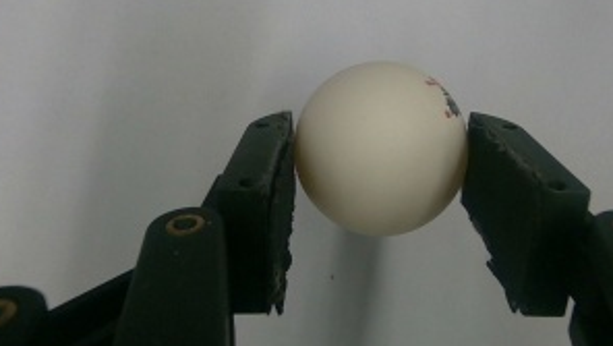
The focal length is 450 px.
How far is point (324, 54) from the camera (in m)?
0.165
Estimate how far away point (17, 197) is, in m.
0.162
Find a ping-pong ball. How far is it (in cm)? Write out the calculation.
Pixel: (380, 146)
Edge pixels: (381, 63), (381, 235)
Apparent size = 235 − 63 = 172 px
Real size ≈ 3.3 cm
Distance from the camera = focal length × real size ÷ apparent size = 450 × 3.3 ÷ 172 = 8.6 cm
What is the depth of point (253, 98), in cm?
16.4
